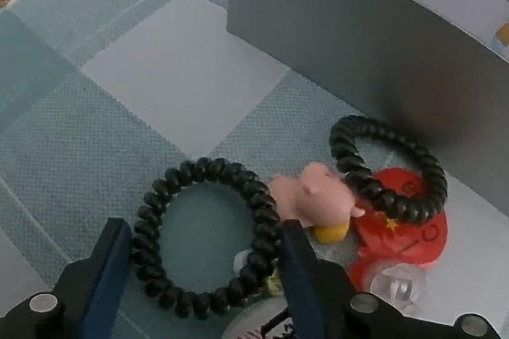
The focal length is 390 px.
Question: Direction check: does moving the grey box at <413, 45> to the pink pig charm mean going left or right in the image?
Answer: left

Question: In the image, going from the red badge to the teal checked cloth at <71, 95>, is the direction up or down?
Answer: up

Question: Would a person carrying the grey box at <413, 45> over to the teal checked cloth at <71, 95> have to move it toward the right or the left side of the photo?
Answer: left

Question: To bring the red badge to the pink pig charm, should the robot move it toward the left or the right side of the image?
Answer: left

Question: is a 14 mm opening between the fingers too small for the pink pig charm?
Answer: yes

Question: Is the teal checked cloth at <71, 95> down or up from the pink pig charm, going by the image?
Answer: up

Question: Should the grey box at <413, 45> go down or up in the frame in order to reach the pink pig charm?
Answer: down

